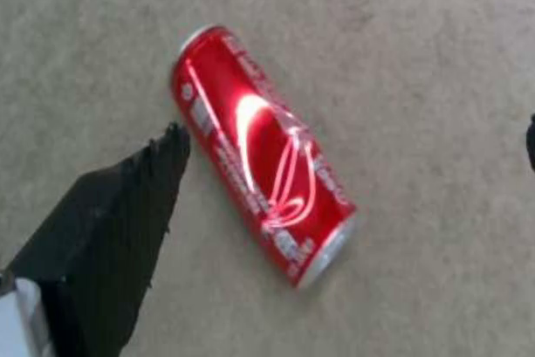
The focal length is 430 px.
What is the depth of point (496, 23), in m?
0.395
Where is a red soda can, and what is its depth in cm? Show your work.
Position in the image: (262, 151)
Opposite edges: (220, 178), (306, 126)
Size in pixels = sqrt((306 - 220)^2 + (178 - 126)^2) = 100 px
Actual size: about 6.3 cm
Depth = focal length * actual size / size in pixels = 430 * 6.3 / 100 = 27.1 cm
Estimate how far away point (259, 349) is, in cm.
28.7
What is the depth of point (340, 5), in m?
0.376
